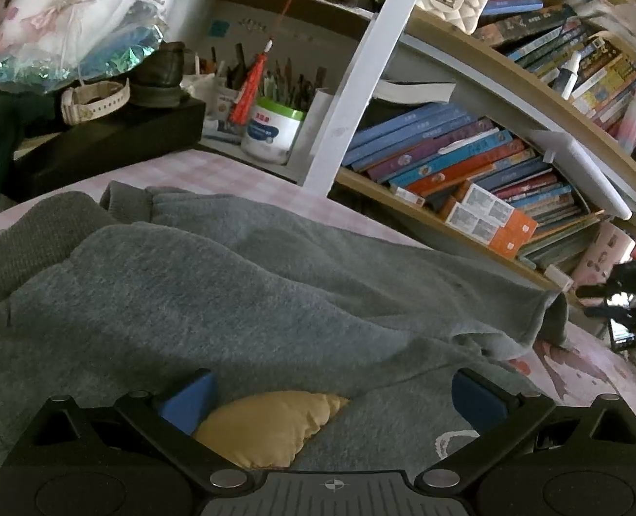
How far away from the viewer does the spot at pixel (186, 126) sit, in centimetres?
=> 49.0 centimetres
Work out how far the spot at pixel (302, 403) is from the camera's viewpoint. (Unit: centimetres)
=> 14.9 centimetres
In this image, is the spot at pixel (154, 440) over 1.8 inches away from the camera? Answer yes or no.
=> Yes
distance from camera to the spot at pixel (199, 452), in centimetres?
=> 6.5 centimetres
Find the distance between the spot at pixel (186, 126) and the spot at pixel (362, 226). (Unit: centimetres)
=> 29.8 centimetres
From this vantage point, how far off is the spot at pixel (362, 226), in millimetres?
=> 482 millimetres
